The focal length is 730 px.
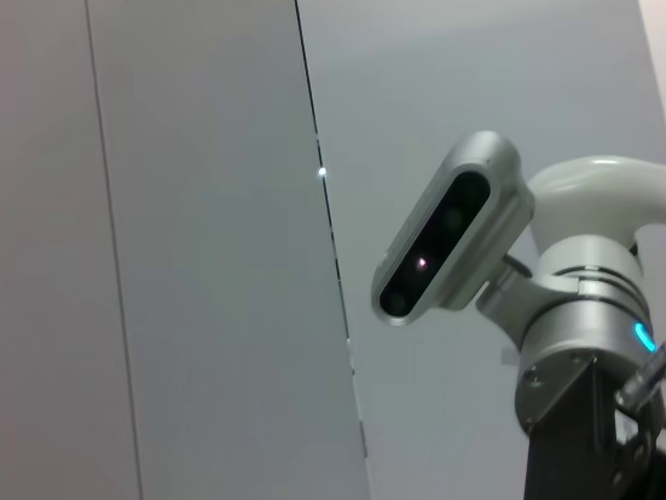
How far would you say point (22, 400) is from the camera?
1.614 feet

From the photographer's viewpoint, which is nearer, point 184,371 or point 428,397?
point 184,371

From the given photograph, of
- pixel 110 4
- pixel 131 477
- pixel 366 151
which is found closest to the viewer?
pixel 131 477

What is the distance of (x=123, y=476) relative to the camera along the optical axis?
1.847ft

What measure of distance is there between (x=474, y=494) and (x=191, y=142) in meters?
0.531

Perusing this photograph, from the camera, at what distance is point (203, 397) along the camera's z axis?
26.38 inches

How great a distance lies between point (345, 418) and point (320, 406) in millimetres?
66

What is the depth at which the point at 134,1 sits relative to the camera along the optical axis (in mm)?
692

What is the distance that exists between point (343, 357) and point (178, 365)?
0.338 m

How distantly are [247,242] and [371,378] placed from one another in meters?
0.277

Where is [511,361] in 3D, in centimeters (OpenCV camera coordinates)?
(21.2, 13.2, 88.0)

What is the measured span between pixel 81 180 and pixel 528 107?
540mm

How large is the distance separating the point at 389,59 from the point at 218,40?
0.247 metres

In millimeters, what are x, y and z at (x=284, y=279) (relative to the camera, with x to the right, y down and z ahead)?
(-56, 34, 846)

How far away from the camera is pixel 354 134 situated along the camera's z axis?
0.973m

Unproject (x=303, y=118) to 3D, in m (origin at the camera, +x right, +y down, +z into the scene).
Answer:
(-0.038, -0.175, 0.973)

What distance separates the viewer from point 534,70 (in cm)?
88.5

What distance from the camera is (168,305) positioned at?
650mm

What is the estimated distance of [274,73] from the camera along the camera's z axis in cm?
92.1

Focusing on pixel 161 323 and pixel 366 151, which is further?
pixel 366 151

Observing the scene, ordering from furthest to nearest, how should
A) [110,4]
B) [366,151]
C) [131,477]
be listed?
[366,151]
[110,4]
[131,477]

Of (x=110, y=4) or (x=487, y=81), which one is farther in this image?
(x=487, y=81)

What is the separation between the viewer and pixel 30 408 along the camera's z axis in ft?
1.631
